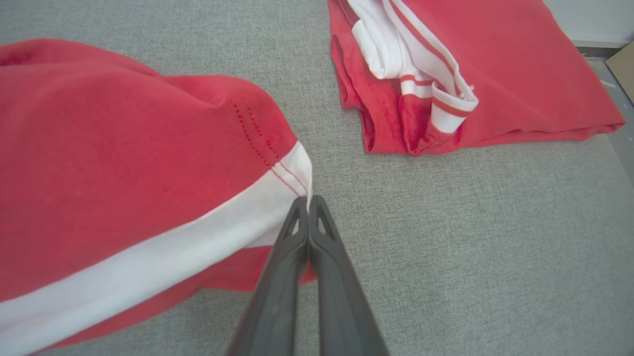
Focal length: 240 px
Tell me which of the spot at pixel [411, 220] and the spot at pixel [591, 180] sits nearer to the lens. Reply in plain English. Should be the spot at pixel [411, 220].
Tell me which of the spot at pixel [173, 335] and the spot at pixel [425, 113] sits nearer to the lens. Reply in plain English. Should be the spot at pixel [173, 335].
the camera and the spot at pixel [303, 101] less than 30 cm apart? Yes.
